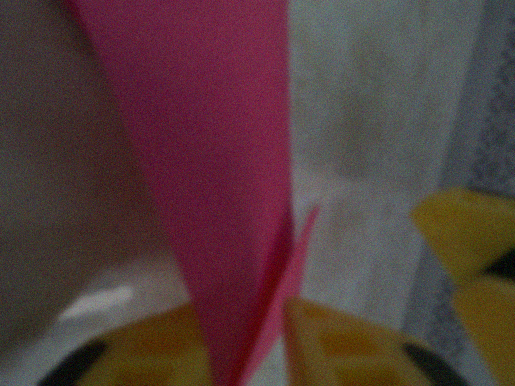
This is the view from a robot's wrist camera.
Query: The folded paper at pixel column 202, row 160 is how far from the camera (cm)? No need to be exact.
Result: 10 centimeters
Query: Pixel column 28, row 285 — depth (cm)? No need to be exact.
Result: 8 centimeters
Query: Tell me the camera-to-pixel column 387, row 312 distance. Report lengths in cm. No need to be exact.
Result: 45 centimeters
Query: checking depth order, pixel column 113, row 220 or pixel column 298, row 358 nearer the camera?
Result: Pixel column 298, row 358
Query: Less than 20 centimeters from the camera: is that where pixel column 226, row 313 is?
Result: Yes
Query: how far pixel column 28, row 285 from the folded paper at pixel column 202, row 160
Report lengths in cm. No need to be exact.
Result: 6 centimeters
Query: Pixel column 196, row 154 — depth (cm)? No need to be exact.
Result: 9 centimeters
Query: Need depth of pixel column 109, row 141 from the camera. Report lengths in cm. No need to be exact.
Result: 9 centimeters
